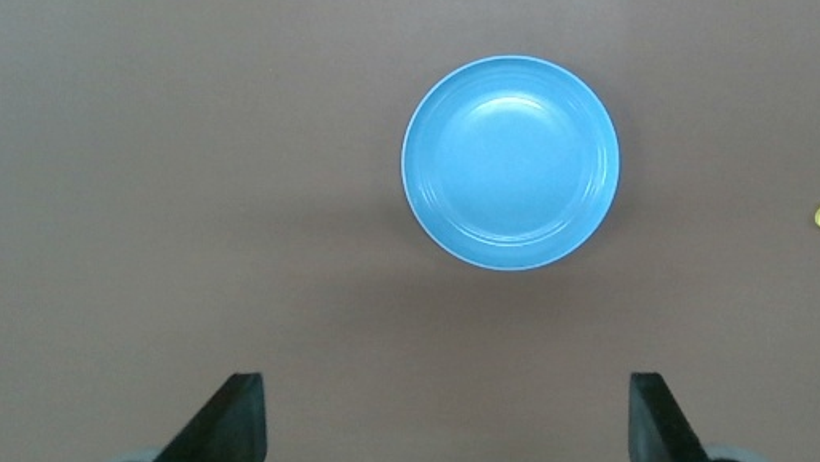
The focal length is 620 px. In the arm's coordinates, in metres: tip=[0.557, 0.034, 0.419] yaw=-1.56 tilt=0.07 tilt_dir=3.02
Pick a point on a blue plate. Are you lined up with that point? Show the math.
Blue plate: at (509, 154)
Where the gripper would land: (480, 150)
Gap right in the image ≈ 0.027 m
Gap up in the image ≈ -0.004 m
Image right, in the arm's axes = (cos(yaw), sin(yaw)) = (cos(-1.56), sin(-1.56)) = (0.011, -1.000)
Image up, in the arm's axes = (-sin(yaw), cos(yaw)) = (1.000, 0.011)
Move = gap right × image right + gap up × image up = 0.027 × (0.011, -1.000) + (-0.004) × (1.000, 0.011) = (-0.004, -0.027) m
Goal = tip + move = (0.557, 0.034) + (-0.004, -0.027) = (0.553, 0.007) m
Distance to move = √((-0.004)² + (-0.027)²) = 0.027 m
Lined up (within 0.02 m)? 0.027 ≥ 0.02, so no
